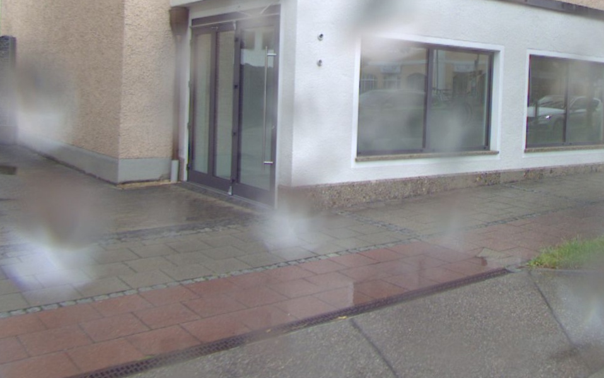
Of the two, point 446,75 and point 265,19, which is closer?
point 265,19

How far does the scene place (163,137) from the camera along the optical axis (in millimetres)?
10022

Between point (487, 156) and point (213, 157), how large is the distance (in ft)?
13.9

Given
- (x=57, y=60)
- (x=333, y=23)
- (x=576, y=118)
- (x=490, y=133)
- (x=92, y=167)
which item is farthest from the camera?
(x=576, y=118)

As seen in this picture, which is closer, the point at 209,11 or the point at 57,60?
the point at 209,11

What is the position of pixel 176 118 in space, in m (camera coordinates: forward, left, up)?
(9.86, 1.96, 1.07)

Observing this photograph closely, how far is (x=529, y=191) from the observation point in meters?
9.12

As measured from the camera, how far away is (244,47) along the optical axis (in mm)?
10353

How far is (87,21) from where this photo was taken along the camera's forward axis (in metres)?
10.7

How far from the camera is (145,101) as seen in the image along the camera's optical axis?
32.0ft

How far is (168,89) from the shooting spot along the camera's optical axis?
9.93 meters

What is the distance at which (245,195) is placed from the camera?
844 cm

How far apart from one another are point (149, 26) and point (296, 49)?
333cm

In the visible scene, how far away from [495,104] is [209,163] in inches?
185

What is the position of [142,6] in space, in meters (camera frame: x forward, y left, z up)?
(9.46, 2.45, 2.69)

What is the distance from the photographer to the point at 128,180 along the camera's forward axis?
9733 mm

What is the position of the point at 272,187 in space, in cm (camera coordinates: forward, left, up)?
(794, 37, 2)

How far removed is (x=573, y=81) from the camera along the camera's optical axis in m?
11.1

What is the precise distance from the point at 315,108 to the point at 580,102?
25.9 ft

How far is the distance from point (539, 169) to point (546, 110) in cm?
371

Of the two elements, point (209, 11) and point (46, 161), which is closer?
point (209, 11)

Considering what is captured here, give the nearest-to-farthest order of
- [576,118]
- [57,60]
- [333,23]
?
[333,23]
[57,60]
[576,118]

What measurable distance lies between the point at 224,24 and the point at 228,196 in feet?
7.63
